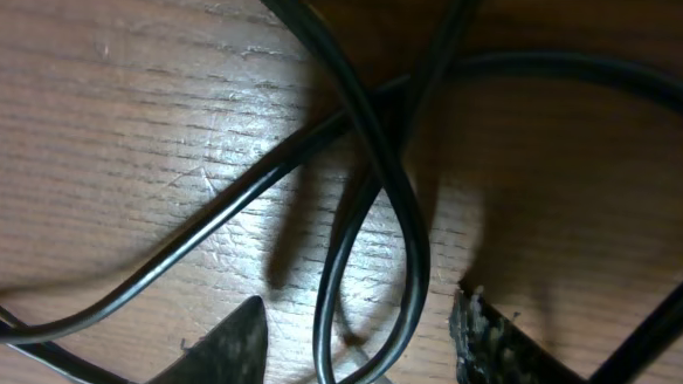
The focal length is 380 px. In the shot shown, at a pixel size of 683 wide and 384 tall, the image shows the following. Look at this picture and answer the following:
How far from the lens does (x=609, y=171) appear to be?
0.243 ft

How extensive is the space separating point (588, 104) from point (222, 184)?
0.076 m

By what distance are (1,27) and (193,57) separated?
0.039m

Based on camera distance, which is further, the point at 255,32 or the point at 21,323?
the point at 21,323

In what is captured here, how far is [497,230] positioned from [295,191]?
0.151ft

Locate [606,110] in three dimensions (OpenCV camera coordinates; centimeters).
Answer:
(4.9, -1.5, 6.9)

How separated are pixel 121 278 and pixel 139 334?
2.3 cm

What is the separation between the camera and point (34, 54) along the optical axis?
7.8 centimetres

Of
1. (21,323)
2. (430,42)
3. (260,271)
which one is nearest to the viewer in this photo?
(430,42)

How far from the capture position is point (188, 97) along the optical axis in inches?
3.08

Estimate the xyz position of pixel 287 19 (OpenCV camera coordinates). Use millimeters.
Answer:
(-9, -30, 66)

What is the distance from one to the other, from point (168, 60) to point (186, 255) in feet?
0.162

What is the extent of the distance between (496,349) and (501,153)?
0.127 ft

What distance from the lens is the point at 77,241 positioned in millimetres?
102

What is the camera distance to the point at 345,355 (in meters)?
0.111

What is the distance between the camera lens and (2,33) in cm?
7.7

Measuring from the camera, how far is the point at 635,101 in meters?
0.067

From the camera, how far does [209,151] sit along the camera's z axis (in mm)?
83

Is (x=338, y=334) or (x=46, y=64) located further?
(x=338, y=334)

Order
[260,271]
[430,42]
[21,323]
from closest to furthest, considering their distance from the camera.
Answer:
[430,42] → [260,271] → [21,323]

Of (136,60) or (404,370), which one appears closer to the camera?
(136,60)

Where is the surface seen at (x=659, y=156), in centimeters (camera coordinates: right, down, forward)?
(6.1, -0.7, 7.1)

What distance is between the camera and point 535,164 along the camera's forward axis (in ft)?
0.247
